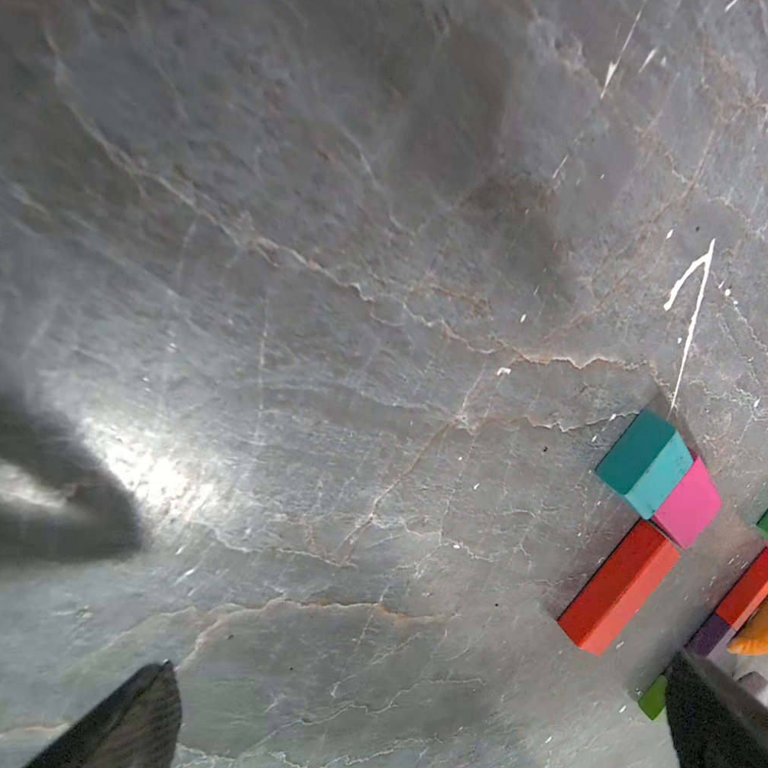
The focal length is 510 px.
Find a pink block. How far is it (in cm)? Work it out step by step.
Pixel: (688, 510)
Edge pixels: (669, 536), (711, 480)
Apparent size = √((711 - 669)² + (536 - 480)²) = 70 px
Actual size ≈ 2.8 cm
Distance from the camera = focal length · actual size / apparent size = 510 · 2.8 / 70 = 20.4 cm
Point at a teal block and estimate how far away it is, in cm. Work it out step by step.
Pixel: (643, 469)
Edge pixels: (621, 495), (674, 429)
Apparent size = √((674 - 621)² + (495 - 429)²) = 85 px
Actual size ≈ 2.8 cm
Distance from the camera = focal length · actual size / apparent size = 510 · 2.8 / 85 = 16.8 cm
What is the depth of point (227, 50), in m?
0.075
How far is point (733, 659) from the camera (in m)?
0.541
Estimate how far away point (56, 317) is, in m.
0.079
